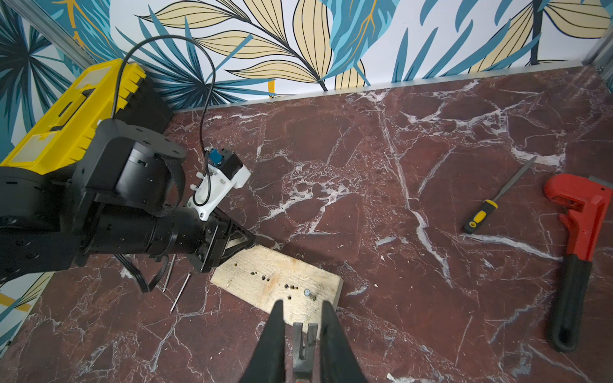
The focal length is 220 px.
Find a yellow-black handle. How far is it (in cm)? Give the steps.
Location: (488, 206)
Edges: (465, 232), (493, 201)
Apparent size = sqrt((493 - 465)^2 + (232 - 201)^2) = 42 px
Actual size ≈ 6.3 cm
Distance from the camera = focal length * actual size / apparent size = 220 * 6.3 / 42 = 33.0 cm
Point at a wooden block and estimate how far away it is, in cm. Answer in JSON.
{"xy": [256, 274], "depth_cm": 34.2}
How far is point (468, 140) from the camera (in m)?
0.391
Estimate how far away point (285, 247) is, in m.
0.392
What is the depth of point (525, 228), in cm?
30.8
